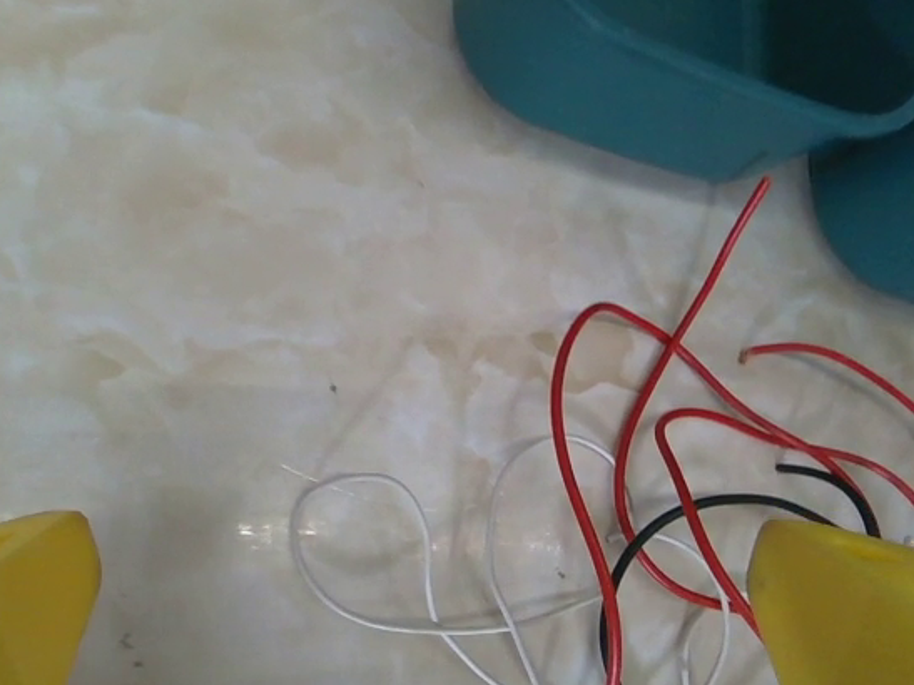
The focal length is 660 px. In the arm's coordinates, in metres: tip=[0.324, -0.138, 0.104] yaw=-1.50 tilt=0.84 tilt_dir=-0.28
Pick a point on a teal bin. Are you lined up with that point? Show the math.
Teal bin: pixel (721, 40)
Going straight down, the gripper lands at: (298, 539)
Offset right in the picture ≈ 0.166 m
Offset up in the picture ≈ 0.203 m
Picture right, in the arm's axes = (cos(yaw), sin(yaw)) = (cos(-1.50), sin(-1.50)) = (0.071, -0.997)
Picture up, in the arm's axes = (-sin(yaw), cos(yaw)) = (0.997, 0.071)
Move = offset right × picture right + offset up × picture up = 0.166 × (0.071, -0.997) + 0.203 × (0.997, 0.071) = (0.214, -0.151) m
New position = tip + move = (0.324, -0.138) + (0.214, -0.151) = (0.538, -0.289) m
Length of the move = √(0.214² + (-0.151)²) = 0.262 m
Lined up (within 0.02 m)? 0.262 ≥ 0.02, so no
